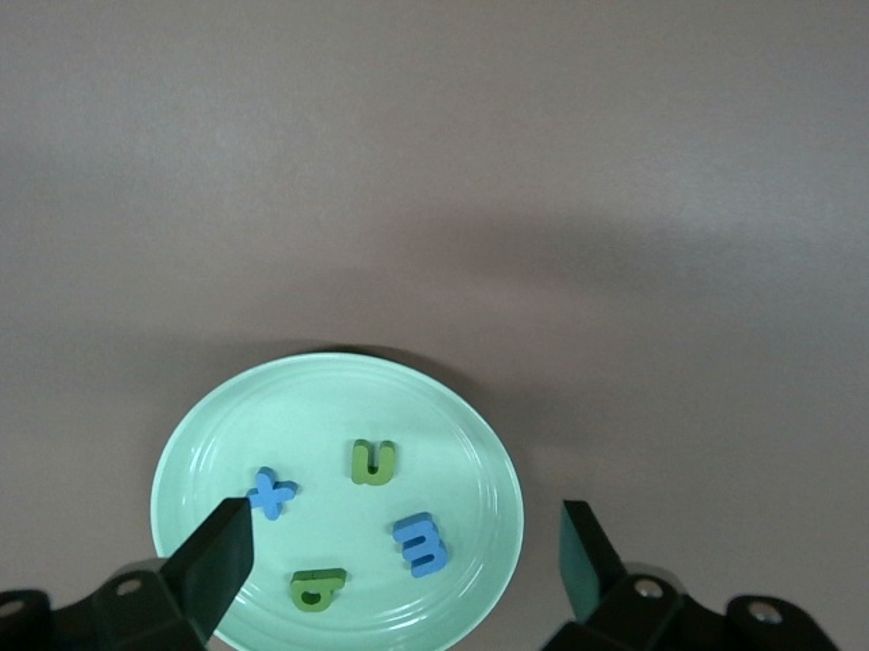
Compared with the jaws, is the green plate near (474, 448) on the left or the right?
right
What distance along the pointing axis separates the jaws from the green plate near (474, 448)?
12.7 cm
